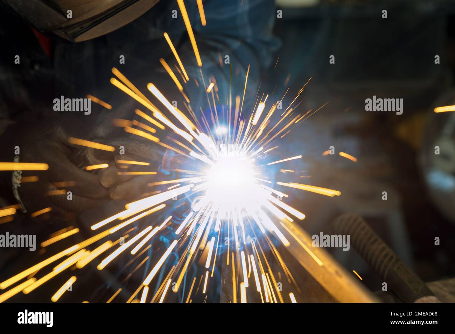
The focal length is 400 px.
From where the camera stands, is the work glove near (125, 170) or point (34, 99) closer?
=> The work glove near (125, 170)
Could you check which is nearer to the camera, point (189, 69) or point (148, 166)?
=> Point (148, 166)
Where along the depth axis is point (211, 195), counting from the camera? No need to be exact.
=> 25 inches
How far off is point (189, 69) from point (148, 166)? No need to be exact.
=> 9 inches
